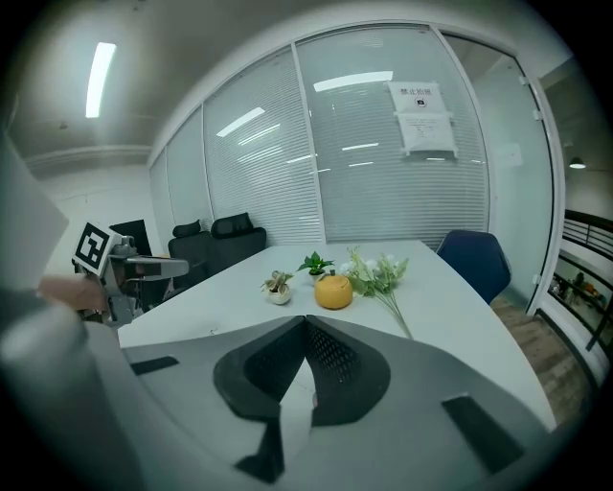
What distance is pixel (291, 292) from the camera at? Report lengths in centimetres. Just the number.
44.4
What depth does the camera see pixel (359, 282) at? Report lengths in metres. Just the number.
0.353
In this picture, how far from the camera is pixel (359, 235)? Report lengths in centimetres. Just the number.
86.5
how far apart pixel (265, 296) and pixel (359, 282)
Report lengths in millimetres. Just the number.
284
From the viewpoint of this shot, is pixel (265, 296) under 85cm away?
Yes
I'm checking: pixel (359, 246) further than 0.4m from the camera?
Yes
